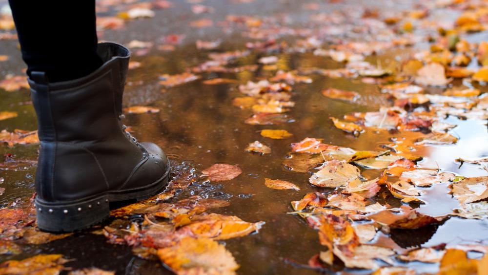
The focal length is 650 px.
estimated depth of the black leather boot (cm) ... 86.6
camera depth of the curled dry leaf at (365, 256) (cm) ... 78.9
3D distance between the boot sole at (90, 208) and the black leather boot at (90, 147) (cm) ... 8.1
the leaf floating on water at (426, 177) depth estimate (cm) ... 97.3
the boot sole distance to camera (cm) ... 86.1
farther of the surface at (315, 147) and the surface at (438, 207) ... surface at (315, 147)
